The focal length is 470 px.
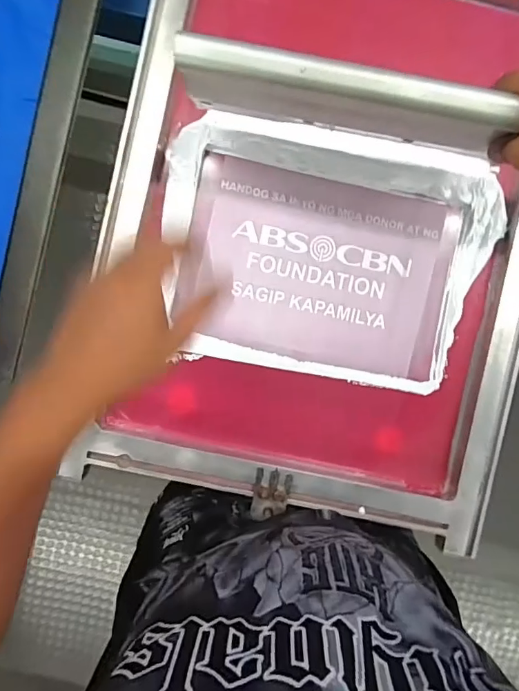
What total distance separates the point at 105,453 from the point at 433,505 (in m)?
0.366

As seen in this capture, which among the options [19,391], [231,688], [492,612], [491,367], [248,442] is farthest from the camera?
[492,612]

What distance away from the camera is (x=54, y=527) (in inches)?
54.43

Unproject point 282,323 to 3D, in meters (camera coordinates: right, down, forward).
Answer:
(0.027, -0.027, 0.531)

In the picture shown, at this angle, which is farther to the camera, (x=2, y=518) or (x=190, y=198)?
(x=190, y=198)

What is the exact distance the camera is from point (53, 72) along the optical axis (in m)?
0.506

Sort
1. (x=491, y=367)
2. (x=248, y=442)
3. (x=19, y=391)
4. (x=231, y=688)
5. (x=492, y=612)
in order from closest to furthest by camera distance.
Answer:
(x=231, y=688), (x=19, y=391), (x=491, y=367), (x=248, y=442), (x=492, y=612)

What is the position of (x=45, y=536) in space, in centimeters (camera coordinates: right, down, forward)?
(-60.0, 53.2, 137.9)

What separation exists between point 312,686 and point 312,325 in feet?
1.152

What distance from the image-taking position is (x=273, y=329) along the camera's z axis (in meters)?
0.532

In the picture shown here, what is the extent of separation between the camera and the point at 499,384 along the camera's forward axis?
514mm

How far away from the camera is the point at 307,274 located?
1.728ft

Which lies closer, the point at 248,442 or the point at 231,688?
the point at 231,688

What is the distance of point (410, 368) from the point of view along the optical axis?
0.534 m

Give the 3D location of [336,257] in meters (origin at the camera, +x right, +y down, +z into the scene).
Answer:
(0.089, -0.102, 0.525)

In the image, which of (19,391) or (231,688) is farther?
(19,391)

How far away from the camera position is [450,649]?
0.288 m

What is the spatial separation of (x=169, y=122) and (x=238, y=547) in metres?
0.445

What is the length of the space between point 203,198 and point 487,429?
16.25 inches

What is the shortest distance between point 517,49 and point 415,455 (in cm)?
48.0

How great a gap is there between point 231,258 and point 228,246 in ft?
0.048

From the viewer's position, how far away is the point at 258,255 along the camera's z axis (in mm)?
524

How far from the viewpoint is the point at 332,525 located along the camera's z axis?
0.427m
